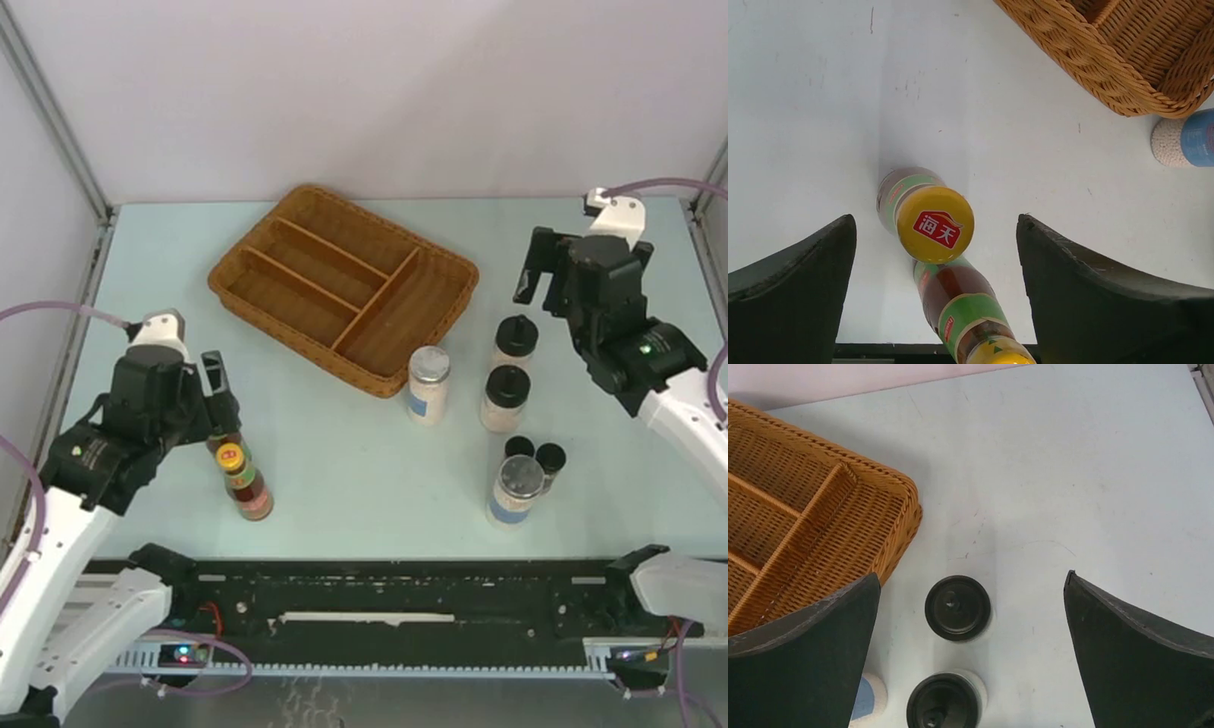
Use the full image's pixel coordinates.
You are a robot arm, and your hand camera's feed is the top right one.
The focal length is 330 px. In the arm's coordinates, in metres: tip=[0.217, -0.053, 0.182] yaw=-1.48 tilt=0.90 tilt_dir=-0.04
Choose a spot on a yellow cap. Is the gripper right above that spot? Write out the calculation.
Yellow cap: pixel (934, 224)
Spot straight below the gripper: (936, 221)
Error right in the image ≈ -0.003 m
Error up in the image ≈ 0.001 m
Image right, in the arm's axes = (cos(yaw), sin(yaw)) = (cos(-1.48), sin(-1.48)) = (0.091, -0.996)
Image up, in the arm's axes = (-sin(yaw), cos(yaw)) = (0.996, 0.091)
Move = error right * image right + error up * image up = -0.003 * (0.091, -0.996) + 0.001 * (0.996, 0.091) = (0.001, 0.003) m
New position = tip + move = (0.217, -0.053) + (0.001, 0.003) = (0.218, -0.050) m
Distance to move = sqrt(0.001^2 + 0.003^2) = 0.003 m
Lined up (within 0.02 m)? 0.003 < 0.02, so yes
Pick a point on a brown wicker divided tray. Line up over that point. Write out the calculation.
Brown wicker divided tray: pixel (1140, 91)
Spot straight below the gripper: (936, 221)
Error right in the image ≈ 0.205 m
Error up in the image ≈ 0.102 m
Image right, in the arm's axes = (cos(yaw), sin(yaw)) = (cos(-1.48), sin(-1.48)) = (0.091, -0.996)
Image up, in the arm's axes = (-sin(yaw), cos(yaw)) = (0.996, 0.091)
Move = error right * image right + error up * image up = 0.205 * (0.091, -0.996) + 0.102 * (0.996, 0.091) = (0.120, -0.195) m
New position = tip + move = (0.217, -0.053) + (0.120, -0.195) = (0.337, -0.248) m
Distance to move = sqrt(0.120^2 + (-0.195)^2) = 0.229 m
Lined up before the move (within 0.02 m)? 0.229 >= 0.02, so no
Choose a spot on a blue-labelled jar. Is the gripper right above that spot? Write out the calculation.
Blue-labelled jar: pixel (1208, 137)
Spot straight below the gripper: (936, 221)
Error right in the image ≈ 0.275 m
Error up in the image ≈ 0.060 m
Image right, in the arm's axes = (cos(yaw), sin(yaw)) = (cos(-1.48), sin(-1.48)) = (0.091, -0.996)
Image up, in the arm's axes = (-sin(yaw), cos(yaw)) = (0.996, 0.091)
Move = error right * image right + error up * image up = 0.275 * (0.091, -0.996) + 0.060 * (0.996, 0.091) = (0.085, -0.268) m
New position = tip + move = (0.217, -0.053) + (0.085, -0.268) = (0.302, -0.321) m
Distance to move = sqrt(0.085^2 + (-0.268)^2) = 0.281 m
Lined up (within 0.02 m)? 0.281 >= 0.02, so no
